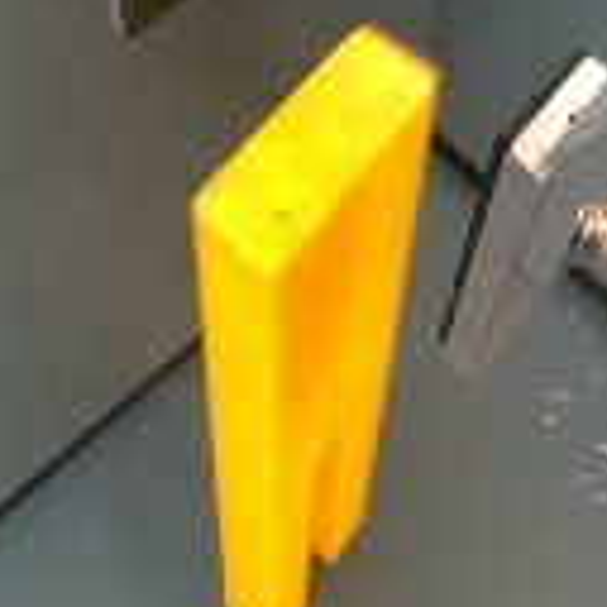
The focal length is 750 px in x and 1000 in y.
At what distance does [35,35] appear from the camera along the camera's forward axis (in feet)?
0.841

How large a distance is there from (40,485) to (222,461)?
0.118 metres

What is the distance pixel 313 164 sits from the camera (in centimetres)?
14.0

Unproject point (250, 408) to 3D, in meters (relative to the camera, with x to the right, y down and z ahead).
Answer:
(-0.011, 0.017, 0.158)

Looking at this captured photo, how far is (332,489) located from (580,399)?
124 millimetres

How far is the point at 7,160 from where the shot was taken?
253 millimetres

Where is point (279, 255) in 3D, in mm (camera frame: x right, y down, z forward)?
(-4, -6, 130)

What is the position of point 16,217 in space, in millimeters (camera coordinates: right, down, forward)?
(-101, -23, 256)

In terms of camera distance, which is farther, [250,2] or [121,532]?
[250,2]

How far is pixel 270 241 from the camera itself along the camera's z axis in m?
0.131

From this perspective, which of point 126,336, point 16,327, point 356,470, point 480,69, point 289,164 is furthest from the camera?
point 480,69

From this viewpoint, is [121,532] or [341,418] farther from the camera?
[121,532]

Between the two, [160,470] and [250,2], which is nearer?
[160,470]

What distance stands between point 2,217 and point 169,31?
83 millimetres

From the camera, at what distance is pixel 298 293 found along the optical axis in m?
0.140

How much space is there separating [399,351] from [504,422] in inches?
1.78

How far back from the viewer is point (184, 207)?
29.0 centimetres

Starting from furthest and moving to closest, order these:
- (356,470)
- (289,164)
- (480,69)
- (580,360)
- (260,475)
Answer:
(480,69) → (580,360) → (356,470) → (260,475) → (289,164)

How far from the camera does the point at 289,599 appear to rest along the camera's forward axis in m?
0.231

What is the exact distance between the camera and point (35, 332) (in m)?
0.262

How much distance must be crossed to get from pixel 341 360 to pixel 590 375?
0.166 meters

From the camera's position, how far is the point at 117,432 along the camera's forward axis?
28.3 centimetres

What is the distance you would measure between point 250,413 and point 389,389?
0.145m
